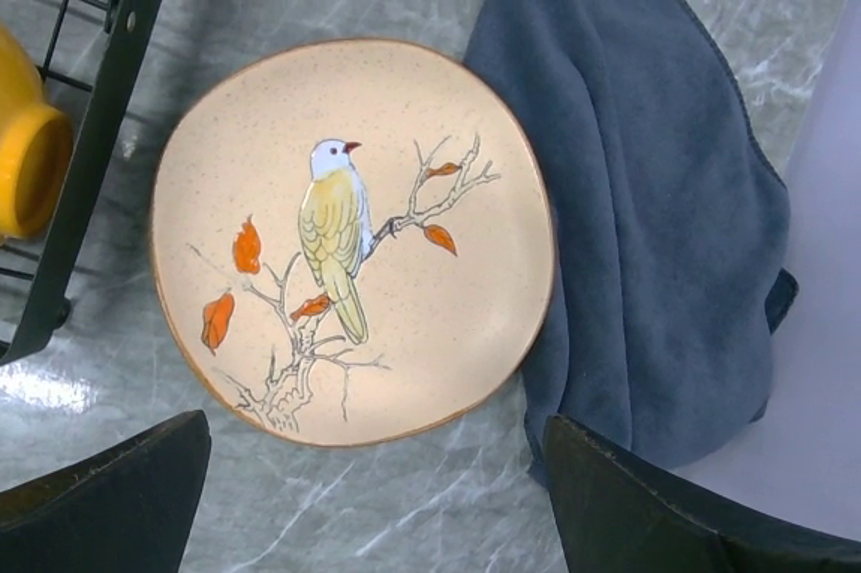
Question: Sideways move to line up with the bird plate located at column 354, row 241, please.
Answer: left: 1.6cm

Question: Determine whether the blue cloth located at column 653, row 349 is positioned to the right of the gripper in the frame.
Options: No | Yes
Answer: Yes

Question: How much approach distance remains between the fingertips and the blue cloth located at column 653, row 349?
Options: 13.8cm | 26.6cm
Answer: 13.8cm

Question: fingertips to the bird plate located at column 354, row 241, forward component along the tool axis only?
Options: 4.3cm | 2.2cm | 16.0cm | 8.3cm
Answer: 16.0cm

